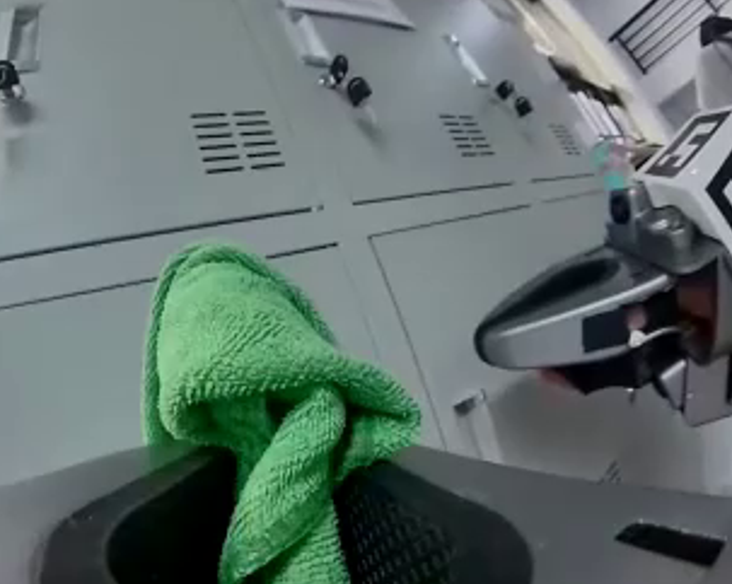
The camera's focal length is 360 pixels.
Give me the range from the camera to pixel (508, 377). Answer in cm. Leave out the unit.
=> 33.7
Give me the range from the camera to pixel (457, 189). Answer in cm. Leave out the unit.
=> 38.4
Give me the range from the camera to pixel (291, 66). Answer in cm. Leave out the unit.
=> 31.9
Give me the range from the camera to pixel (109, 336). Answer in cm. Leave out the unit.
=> 17.5
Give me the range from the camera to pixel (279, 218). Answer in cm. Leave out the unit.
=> 25.9
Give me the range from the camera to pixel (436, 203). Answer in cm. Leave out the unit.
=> 35.5
